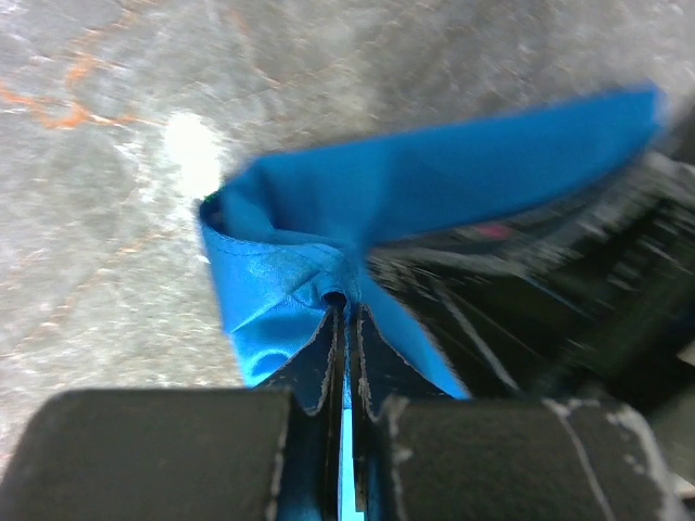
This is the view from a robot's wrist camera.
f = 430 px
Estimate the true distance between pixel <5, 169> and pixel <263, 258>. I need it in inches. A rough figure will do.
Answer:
4
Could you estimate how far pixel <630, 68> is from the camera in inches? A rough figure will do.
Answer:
6
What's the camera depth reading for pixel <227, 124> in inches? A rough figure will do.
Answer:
6
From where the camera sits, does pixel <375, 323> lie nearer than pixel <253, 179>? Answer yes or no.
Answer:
Yes
